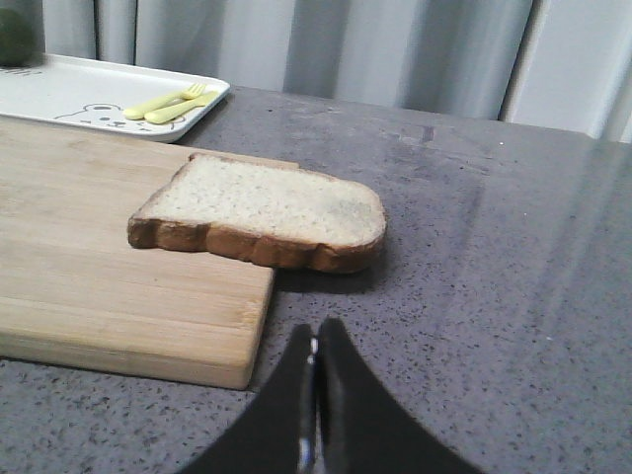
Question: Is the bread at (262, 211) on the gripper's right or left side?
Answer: left

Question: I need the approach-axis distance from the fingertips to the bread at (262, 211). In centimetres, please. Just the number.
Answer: 16.6

